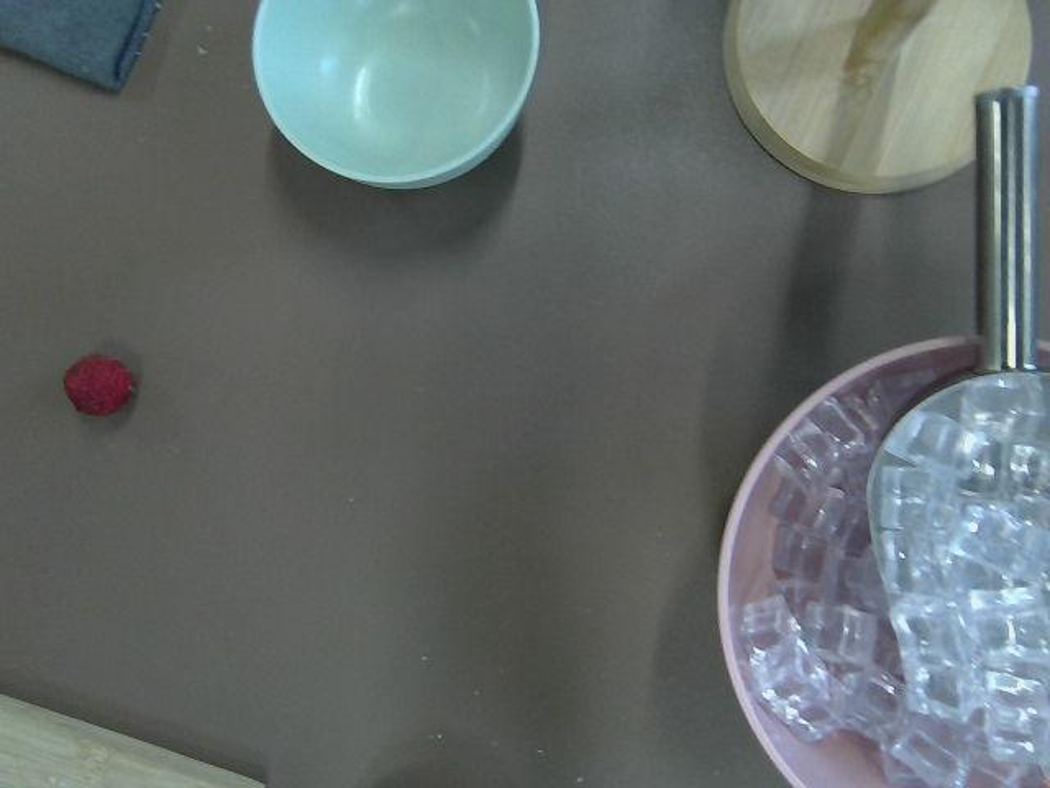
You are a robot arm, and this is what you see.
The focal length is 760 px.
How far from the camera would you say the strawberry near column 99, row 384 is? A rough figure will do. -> I'd estimate 38 centimeters.
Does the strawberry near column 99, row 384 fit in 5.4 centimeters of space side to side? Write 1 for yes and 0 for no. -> 1
